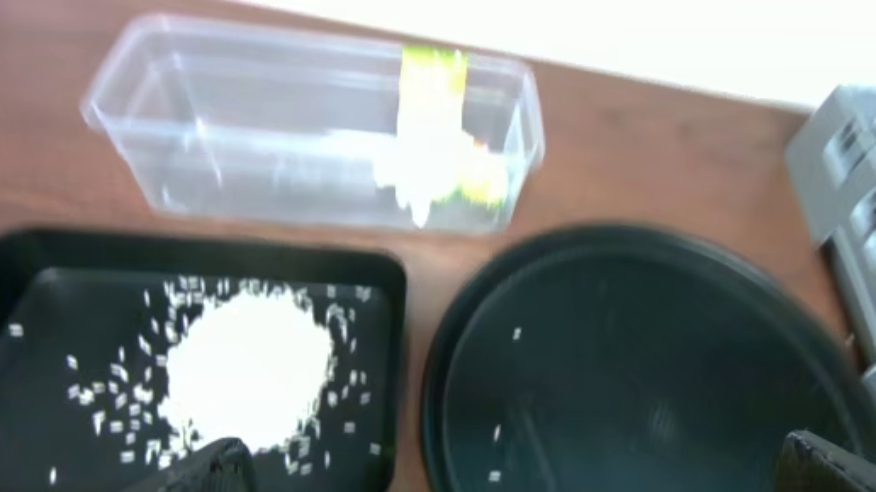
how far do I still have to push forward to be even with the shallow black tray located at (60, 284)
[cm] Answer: ~27.0 cm
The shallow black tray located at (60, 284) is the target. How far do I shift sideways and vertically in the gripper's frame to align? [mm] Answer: left: 321 mm; down: 107 mm
